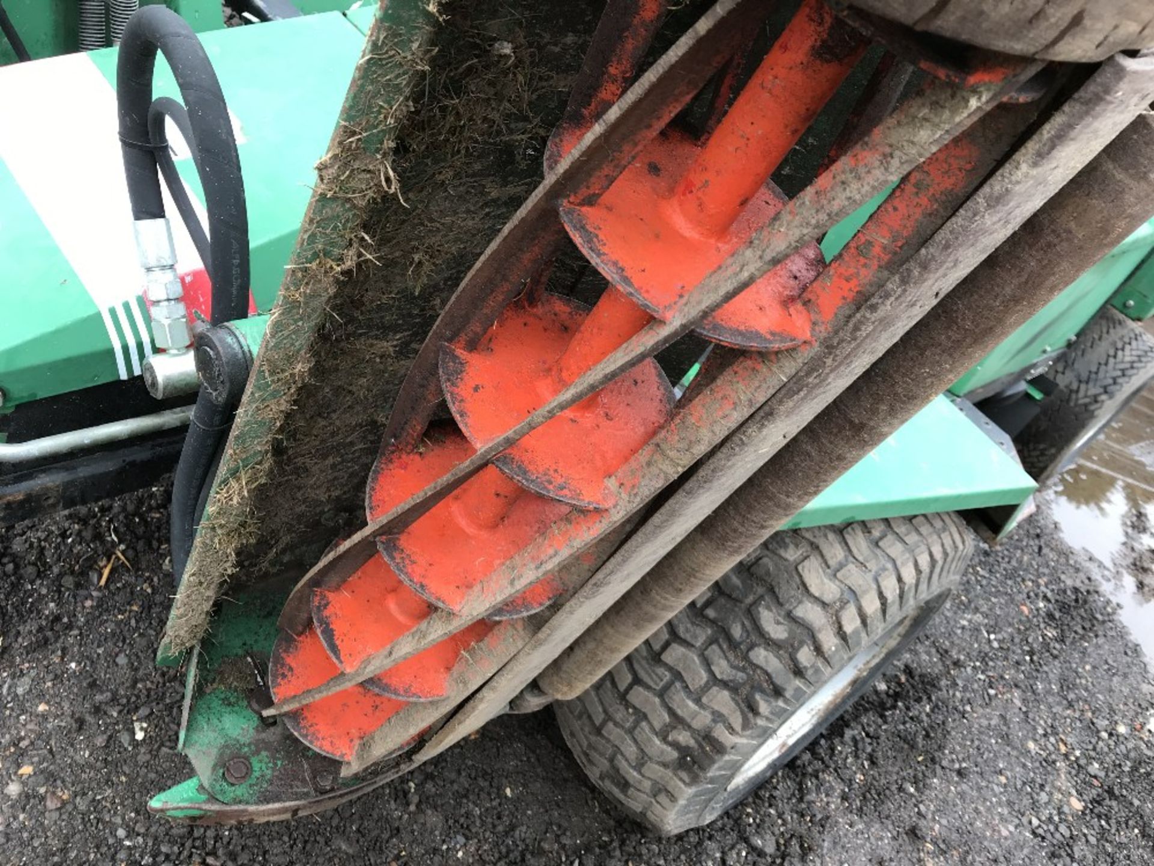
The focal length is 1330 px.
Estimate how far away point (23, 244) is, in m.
1.07
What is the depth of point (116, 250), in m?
1.10
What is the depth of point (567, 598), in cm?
92.9
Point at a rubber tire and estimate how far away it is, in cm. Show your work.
Location: (755, 663)
Opposite edges: (595, 784), (952, 514)
Apparent span = √((952 − 595)² + (784 − 514)²) = 448 px
Physical span ≈ 40.1 cm
Distance = focal length × physical span ÷ apparent span = 1330 × 40.1 ÷ 448 = 119.0 cm
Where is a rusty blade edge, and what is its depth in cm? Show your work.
Location: (711, 292)
Opposite edges: (267, 714), (1040, 67)
Apparent span = √((1040 − 267)² + (714 − 67)²) = 1008 px
Physical span ≈ 52.9 cm
Distance = focal length × physical span ÷ apparent span = 1330 × 52.9 ÷ 1008 = 69.8 cm
